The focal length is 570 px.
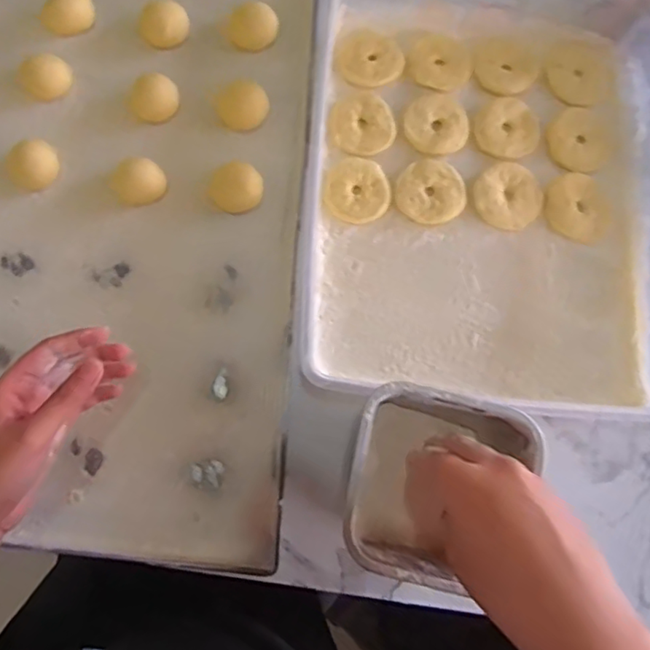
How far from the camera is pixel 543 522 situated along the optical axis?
0.303 meters

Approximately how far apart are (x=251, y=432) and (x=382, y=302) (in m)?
0.153

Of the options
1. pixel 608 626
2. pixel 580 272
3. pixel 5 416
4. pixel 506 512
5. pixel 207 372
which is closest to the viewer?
pixel 608 626

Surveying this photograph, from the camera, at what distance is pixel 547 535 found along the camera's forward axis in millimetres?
298

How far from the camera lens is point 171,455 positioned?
45.2 centimetres

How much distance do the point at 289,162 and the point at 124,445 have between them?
0.283 metres

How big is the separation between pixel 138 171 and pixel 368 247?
0.689ft

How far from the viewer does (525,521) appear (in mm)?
302

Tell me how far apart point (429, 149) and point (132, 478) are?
37.3cm

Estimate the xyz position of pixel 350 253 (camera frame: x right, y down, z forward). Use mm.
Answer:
(20, -63, 502)

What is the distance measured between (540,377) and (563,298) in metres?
0.071

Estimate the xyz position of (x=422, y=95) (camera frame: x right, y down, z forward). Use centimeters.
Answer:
(8.6, -21.0, 52.5)

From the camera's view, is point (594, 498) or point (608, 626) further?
point (594, 498)

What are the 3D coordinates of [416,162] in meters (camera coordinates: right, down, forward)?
(0.078, -0.144, 0.512)

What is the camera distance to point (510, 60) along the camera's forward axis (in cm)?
54.7

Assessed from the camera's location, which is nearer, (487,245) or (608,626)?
(608,626)

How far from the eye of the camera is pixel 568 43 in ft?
1.830

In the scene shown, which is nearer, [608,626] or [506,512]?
[608,626]

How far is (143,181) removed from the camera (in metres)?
0.476

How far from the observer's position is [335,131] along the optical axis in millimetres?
510

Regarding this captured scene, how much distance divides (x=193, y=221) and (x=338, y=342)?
0.164 m

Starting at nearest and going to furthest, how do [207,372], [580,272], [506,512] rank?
[506,512]
[207,372]
[580,272]

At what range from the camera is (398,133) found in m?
0.516
